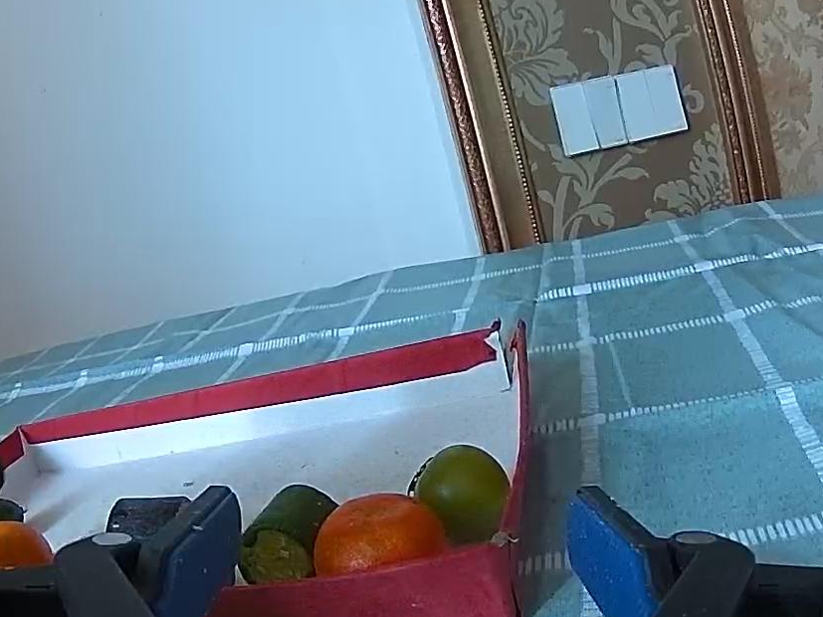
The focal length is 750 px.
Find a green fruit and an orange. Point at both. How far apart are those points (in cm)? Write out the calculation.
Green fruit: at (459, 484), depth ≈ 25.3 cm
Orange: at (370, 532), depth ≈ 22.7 cm
Gap in the image plane ≈ 3.1 cm
Depth gap = 25.3 − 22.7 = 2.6 cm
Straight-line distance = √(gap in the image plane² + depth gap²) = √(3.1² + 2.6²) = 4.0 cm
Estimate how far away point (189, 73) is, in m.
0.926
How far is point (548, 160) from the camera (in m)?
0.898
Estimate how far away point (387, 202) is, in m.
0.985
